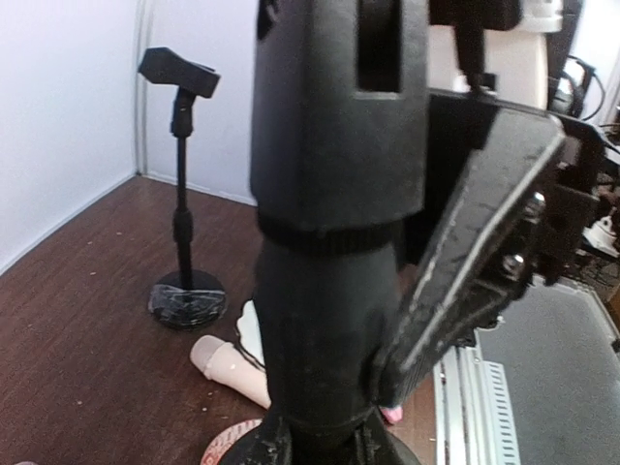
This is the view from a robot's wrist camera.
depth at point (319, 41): 35 millimetres
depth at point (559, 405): 384 millimetres
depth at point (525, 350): 482 millimetres
